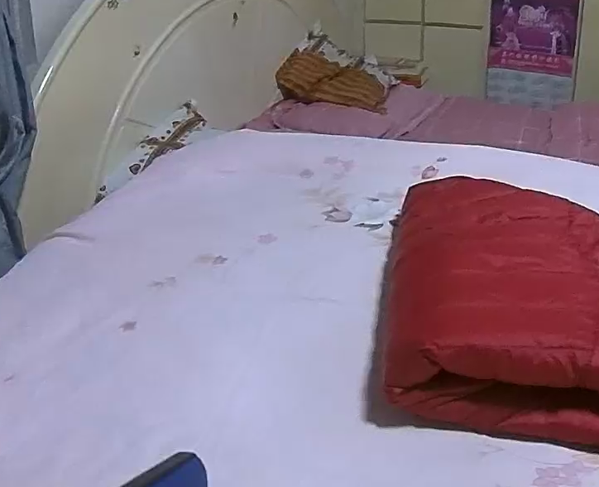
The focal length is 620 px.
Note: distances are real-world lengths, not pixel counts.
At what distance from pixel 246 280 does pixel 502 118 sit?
169.6cm

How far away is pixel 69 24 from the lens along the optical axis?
4.065 feet

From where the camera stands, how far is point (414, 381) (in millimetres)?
417

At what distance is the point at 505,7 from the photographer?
2.610 m

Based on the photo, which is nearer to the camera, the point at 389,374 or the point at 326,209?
the point at 389,374

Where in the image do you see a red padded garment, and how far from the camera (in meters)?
[528, 305], 0.426 meters

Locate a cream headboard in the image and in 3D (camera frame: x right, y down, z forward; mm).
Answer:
(194,31), at (-306, -583, 1620)

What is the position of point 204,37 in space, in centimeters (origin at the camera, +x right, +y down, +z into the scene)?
(-28.3, -58.1, 166.8)

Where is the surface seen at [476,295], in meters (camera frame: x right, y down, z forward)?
(0.132, 0.038, 0.446)

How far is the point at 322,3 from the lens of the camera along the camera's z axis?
2334 millimetres

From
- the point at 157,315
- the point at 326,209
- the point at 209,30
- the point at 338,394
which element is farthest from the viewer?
the point at 209,30

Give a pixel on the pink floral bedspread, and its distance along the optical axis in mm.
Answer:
(160, 331), 592 mm

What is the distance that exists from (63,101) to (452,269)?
1.032 m

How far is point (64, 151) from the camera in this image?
49.36 inches

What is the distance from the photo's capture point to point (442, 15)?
2.747m

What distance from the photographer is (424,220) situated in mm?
603

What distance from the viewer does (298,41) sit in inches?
86.77

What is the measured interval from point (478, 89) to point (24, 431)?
108.39 inches

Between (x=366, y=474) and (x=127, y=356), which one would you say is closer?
(x=366, y=474)

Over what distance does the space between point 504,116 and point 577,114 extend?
270mm
